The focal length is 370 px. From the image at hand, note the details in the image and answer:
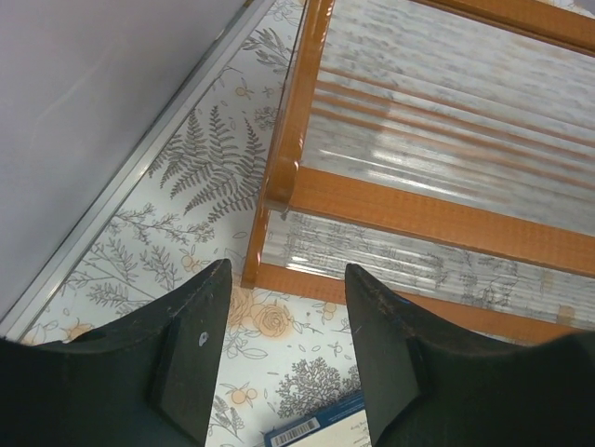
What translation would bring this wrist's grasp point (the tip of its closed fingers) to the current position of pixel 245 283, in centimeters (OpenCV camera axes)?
(-3.3, 2.6, 13.7)

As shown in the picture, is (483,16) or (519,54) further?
(519,54)

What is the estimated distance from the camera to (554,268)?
18.3cm

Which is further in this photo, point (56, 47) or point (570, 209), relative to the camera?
point (570, 209)

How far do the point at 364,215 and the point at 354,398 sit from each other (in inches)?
8.05

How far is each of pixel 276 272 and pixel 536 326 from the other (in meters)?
0.24

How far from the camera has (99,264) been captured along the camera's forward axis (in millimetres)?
298

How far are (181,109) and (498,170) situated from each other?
0.31m

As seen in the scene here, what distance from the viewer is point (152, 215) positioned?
309 mm

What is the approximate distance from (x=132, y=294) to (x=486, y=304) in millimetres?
318

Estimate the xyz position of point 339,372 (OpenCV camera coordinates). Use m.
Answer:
(0.043, 0.125, 0.313)

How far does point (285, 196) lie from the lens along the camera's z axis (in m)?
0.16

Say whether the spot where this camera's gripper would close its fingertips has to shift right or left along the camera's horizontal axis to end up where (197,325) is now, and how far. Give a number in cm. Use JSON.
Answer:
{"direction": "left", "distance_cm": 2.4}

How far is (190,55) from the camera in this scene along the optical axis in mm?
333

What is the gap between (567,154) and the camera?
374 millimetres

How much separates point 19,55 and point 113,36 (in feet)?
0.22

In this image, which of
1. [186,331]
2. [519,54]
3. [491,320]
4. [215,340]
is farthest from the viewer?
[519,54]

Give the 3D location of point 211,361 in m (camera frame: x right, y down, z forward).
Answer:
(-0.025, 0.044, 0.117)

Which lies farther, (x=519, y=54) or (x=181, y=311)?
(x=519, y=54)

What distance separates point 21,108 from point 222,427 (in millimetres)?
265

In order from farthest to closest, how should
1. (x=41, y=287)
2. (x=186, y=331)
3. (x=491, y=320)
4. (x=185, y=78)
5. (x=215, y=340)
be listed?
(x=185, y=78) → (x=491, y=320) → (x=41, y=287) → (x=215, y=340) → (x=186, y=331)

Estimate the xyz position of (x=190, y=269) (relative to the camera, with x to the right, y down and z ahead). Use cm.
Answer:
(-8.4, 3.6, 30.7)

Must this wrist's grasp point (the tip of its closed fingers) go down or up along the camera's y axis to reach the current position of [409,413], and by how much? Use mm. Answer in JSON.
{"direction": "down", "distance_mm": 18}

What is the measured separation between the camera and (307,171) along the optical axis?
6.40 inches

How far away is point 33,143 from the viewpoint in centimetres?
22.4

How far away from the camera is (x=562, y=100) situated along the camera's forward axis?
0.38m

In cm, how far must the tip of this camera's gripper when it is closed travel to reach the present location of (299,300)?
17.3
